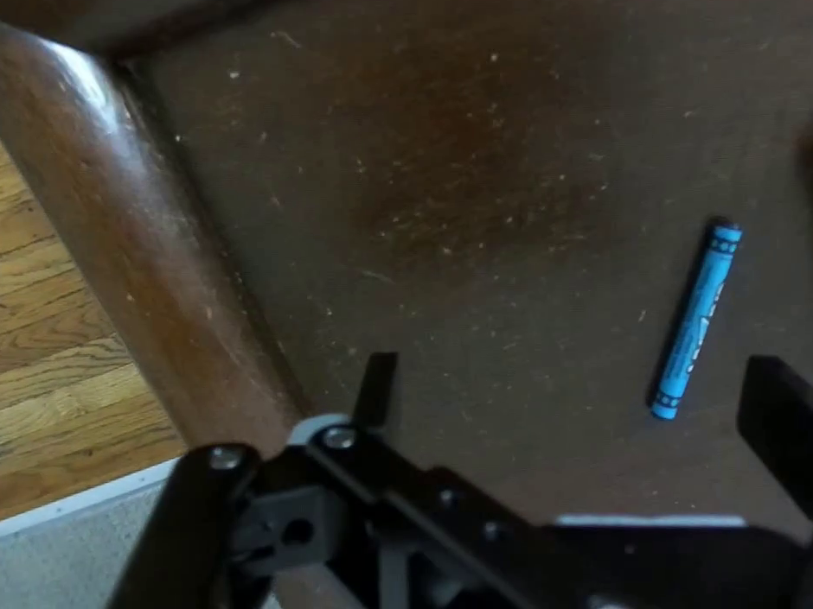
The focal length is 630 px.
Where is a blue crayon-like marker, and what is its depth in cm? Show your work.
Location: (726, 231)
Endpoints: (663, 418), (729, 224)
Span in the image = √((729 − 663)² + (418 − 224)²) = 205 px
True span ≈ 7.6 cm
Distance from the camera = focal length × true span ÷ span in the image = 630 × 7.6 ÷ 205 = 23.4 cm
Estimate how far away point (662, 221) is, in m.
0.218
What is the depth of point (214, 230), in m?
0.213
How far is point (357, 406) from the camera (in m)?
0.129
